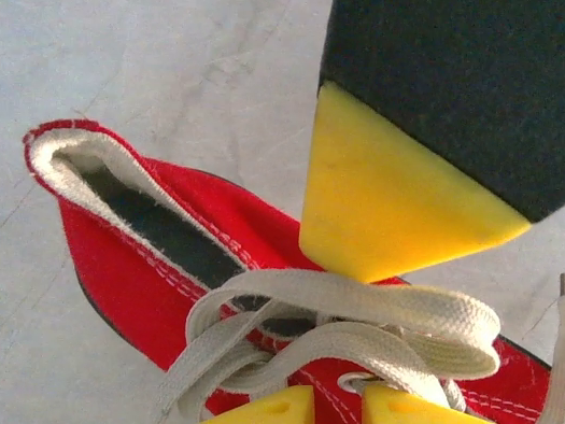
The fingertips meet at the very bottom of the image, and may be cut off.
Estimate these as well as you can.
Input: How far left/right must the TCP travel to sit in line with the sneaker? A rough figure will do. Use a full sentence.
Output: To line the gripper up with the sneaker, it needs to move 4 cm left.
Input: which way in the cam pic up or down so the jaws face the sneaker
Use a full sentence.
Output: To line up on the sneaker, the camera view shows the gripper should go up.
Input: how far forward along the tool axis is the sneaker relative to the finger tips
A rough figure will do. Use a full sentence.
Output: Along the tool axis, the sneaker sits beyond the tool tip by 3 cm.
